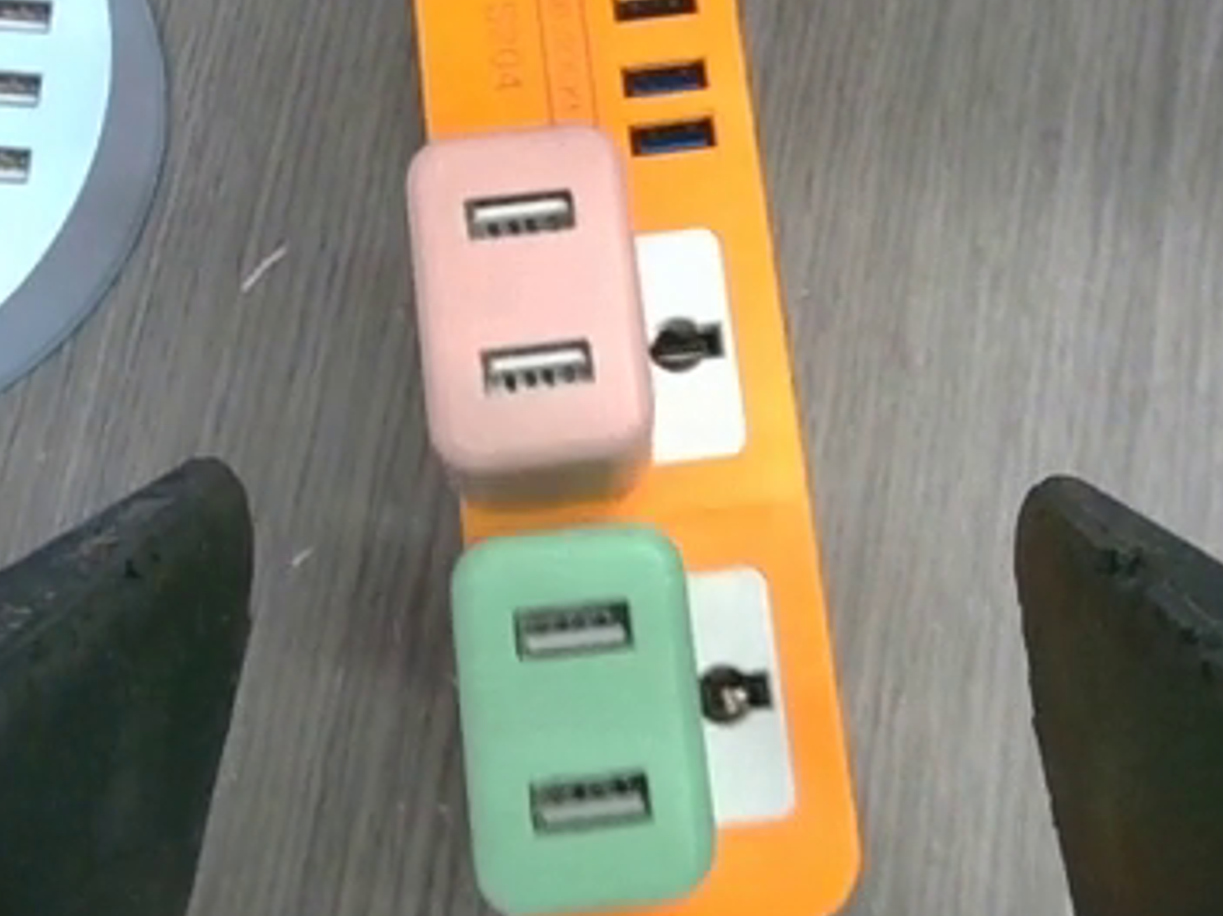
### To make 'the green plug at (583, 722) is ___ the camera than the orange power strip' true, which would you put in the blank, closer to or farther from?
Closer to

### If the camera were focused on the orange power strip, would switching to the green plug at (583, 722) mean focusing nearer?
Yes

